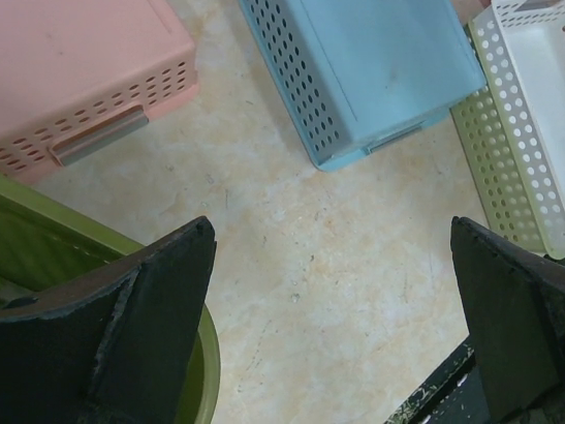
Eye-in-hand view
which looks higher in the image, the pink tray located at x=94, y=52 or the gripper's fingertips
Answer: In the image, the pink tray located at x=94, y=52 appears higher than the gripper's fingertips.
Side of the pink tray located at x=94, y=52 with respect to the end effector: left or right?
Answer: Left, I think.
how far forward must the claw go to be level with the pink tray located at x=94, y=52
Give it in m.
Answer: 0.179 m along the approach axis.
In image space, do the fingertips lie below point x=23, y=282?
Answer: No.
